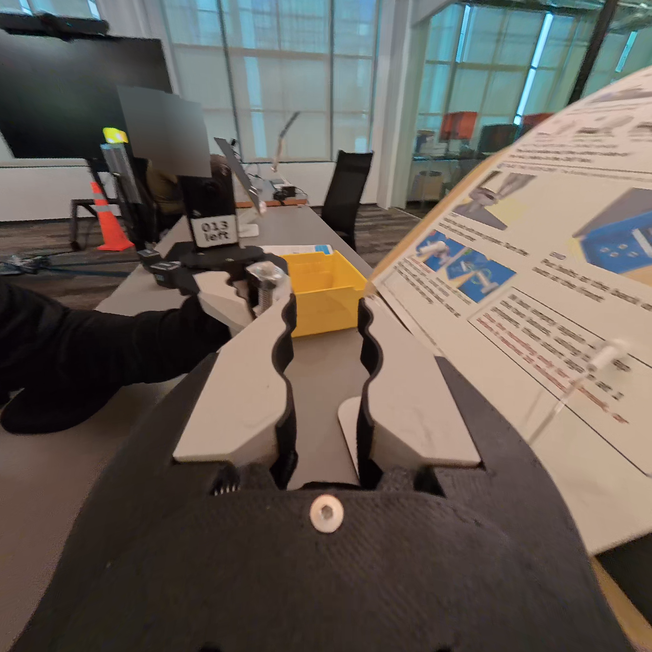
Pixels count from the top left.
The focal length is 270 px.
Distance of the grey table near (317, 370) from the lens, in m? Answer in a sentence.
The estimated depth of the grey table near (317, 370) from the camera is 0.466 m.
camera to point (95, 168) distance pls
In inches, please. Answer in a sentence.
From where the picture was taken, point (95, 168) is about 117.2 in away.
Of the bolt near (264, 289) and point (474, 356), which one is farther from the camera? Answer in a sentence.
Ranking point (474, 356) and the bolt near (264, 289) by depth, the farther comes out as point (474, 356).
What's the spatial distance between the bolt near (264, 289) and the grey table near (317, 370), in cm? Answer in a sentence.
Between the bolt near (264, 289) and the grey table near (317, 370), the distance is 32.5 cm.
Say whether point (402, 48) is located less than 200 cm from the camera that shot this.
no
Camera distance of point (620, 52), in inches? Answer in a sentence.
Point (620, 52) has a depth from the camera of 147.8 in.
